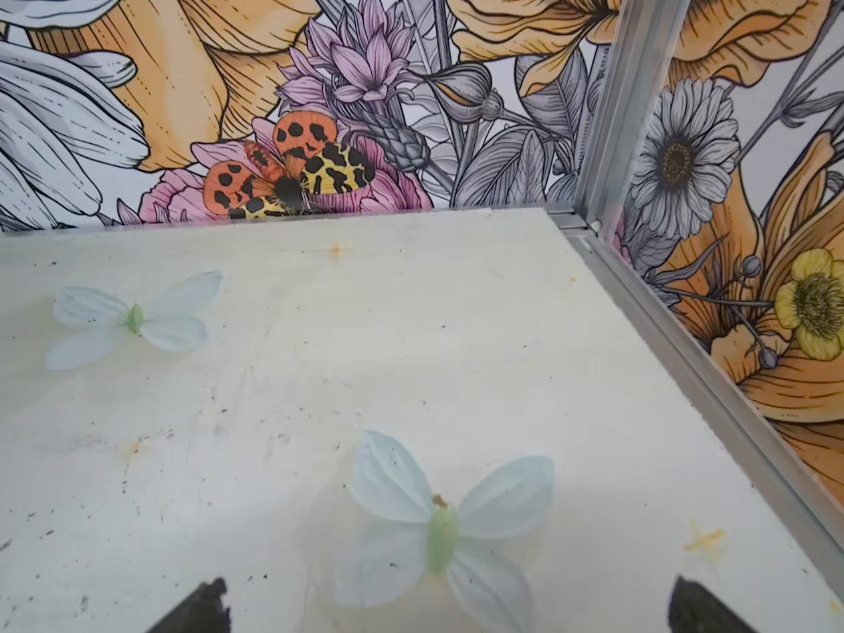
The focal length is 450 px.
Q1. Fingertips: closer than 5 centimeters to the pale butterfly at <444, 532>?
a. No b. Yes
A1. a.

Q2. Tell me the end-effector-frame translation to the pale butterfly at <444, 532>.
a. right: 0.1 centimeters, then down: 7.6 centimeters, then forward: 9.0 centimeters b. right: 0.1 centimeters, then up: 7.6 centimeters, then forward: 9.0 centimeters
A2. a.

